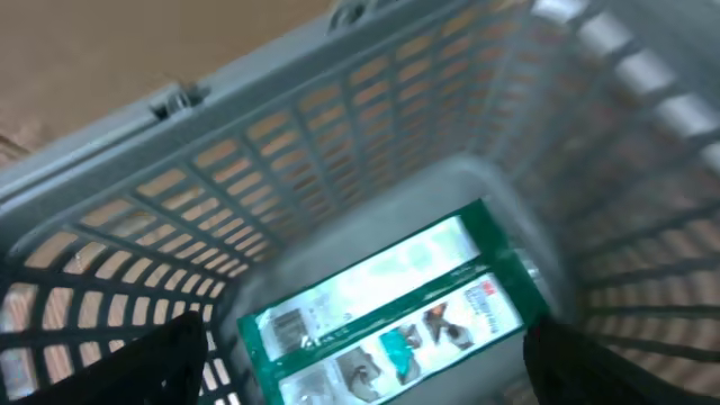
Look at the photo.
### Looking at this photo, what's the depth of the spot at 367,150? Use millimetres.
298 mm

### Looking at this photo, what's the depth of the spot at 179,70? Use millimetres.
413 mm

### Looking at this photo, what's the depth of the spot at 192,388? Use millimetres.
88 mm

### Looking at this photo, what's the depth of the spot at 376,218? Use millimetres.
414 mm

### Looking at this photo, what's the depth of the spot at 123,389? Use millimetres.
64 mm

